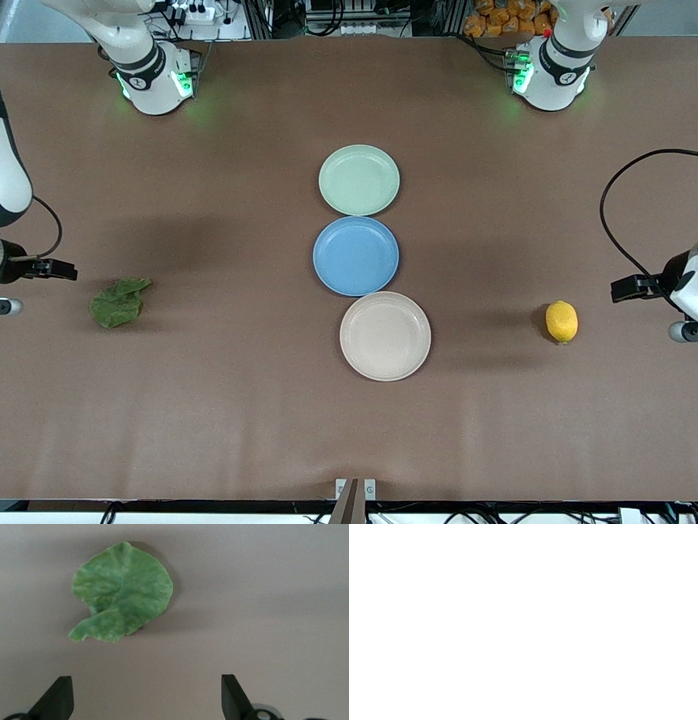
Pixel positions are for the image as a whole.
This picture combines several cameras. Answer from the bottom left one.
Am I to the right of the crinkled green leaf located at (122, 593), meaning I should slide left? Answer: yes
Determine, in the wrist camera frame, whether the TCP must shift up or down to point straight at the crinkled green leaf located at (122, 593). Answer: up
Would moving the gripper 30 cm in its pointing direction leave it still before the crinkled green leaf located at (122, 593)? Answer: no
